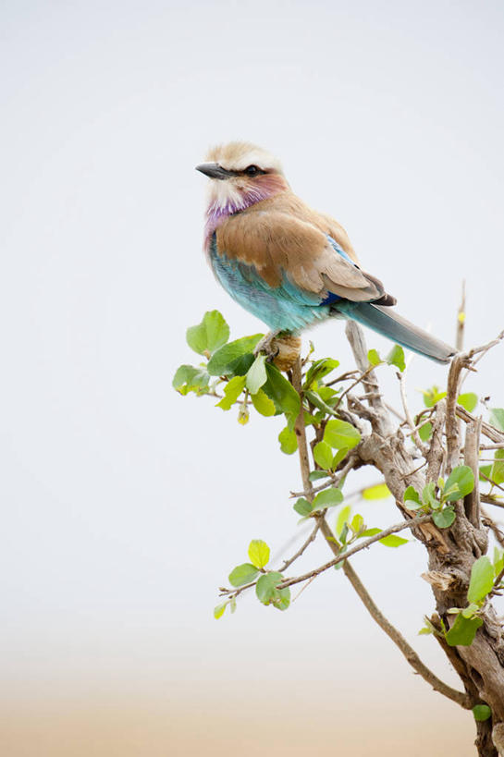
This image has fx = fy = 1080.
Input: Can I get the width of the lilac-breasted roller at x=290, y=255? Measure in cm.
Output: Around 10.2 cm across.
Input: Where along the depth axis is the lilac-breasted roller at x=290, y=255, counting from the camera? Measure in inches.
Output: 35.1 in.
